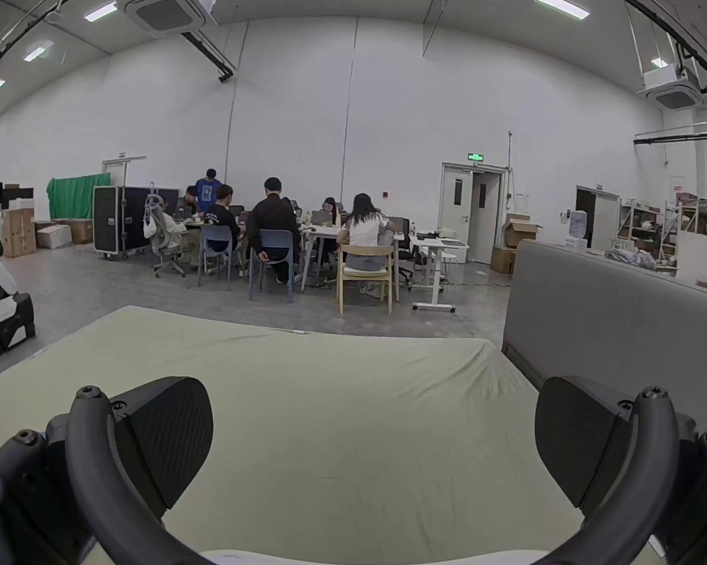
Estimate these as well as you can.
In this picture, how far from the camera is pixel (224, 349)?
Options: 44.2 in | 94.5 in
44.2 in

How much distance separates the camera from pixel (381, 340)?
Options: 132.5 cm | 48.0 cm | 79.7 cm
132.5 cm

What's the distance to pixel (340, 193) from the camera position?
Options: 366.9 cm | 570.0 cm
570.0 cm

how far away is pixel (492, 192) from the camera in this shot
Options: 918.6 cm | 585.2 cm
585.2 cm

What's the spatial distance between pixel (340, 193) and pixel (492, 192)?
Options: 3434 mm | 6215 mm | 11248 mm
3434 mm

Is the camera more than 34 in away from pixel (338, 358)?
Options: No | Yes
Yes

